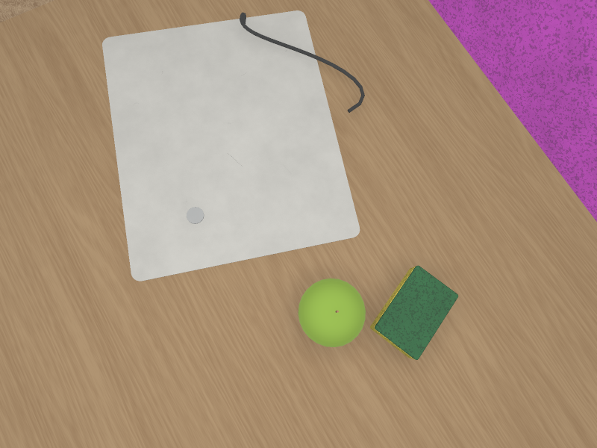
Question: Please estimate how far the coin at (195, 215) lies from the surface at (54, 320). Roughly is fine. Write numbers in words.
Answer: Twenty-two centimetres.

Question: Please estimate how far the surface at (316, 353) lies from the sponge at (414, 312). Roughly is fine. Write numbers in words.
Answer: Fourteen centimetres.

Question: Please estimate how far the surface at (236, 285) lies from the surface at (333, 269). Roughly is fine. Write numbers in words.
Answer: Thirteen centimetres.

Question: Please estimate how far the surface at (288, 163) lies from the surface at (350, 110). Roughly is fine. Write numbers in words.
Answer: Thirteen centimetres.

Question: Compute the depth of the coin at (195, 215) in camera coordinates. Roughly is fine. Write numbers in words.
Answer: Fifty-six centimetres.

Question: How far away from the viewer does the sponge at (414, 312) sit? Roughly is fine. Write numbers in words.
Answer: Fifty-two centimetres.

